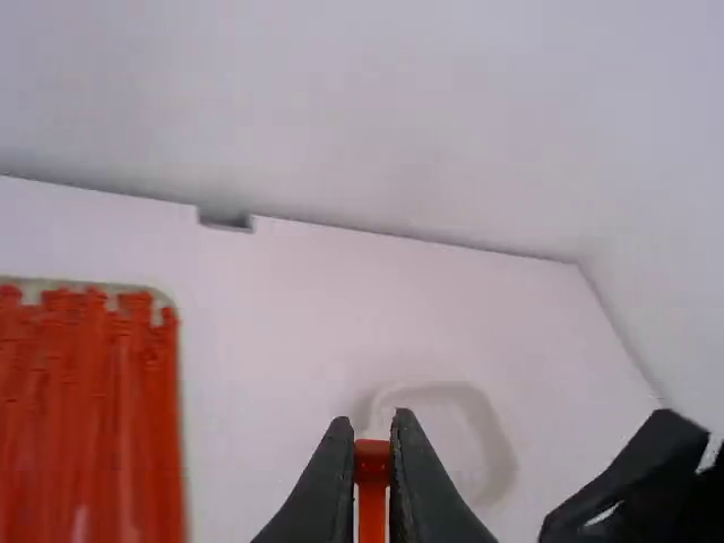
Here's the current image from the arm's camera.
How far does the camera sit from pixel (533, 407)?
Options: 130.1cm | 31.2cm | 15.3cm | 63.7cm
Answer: 63.7cm
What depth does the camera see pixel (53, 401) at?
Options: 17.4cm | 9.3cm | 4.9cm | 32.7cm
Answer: 32.7cm
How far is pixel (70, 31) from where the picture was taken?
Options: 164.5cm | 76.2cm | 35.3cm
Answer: 35.3cm
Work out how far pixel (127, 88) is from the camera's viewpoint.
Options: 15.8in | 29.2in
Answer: 15.8in
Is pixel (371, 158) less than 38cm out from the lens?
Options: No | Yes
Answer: No
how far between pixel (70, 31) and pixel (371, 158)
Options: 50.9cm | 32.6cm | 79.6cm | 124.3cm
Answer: 32.6cm
